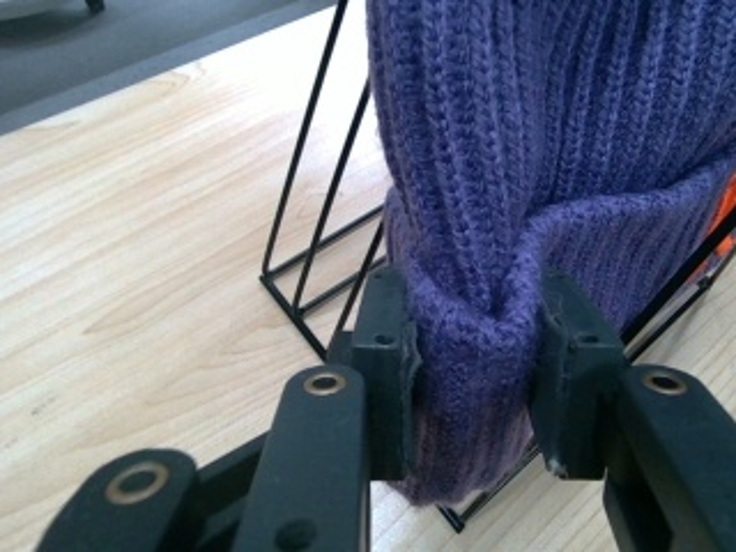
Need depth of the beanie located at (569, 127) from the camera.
about 8.2 centimetres
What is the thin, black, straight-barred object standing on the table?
It is a black wire frame, resembling a rack or an open basket.
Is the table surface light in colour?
Yes, the table surface is light in colour.
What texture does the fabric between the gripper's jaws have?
The fabric has a ribbed, knitted texture.
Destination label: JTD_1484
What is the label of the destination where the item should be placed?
The destination label is JTD_1484.
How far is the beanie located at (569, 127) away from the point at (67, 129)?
about 37.0 centimetres
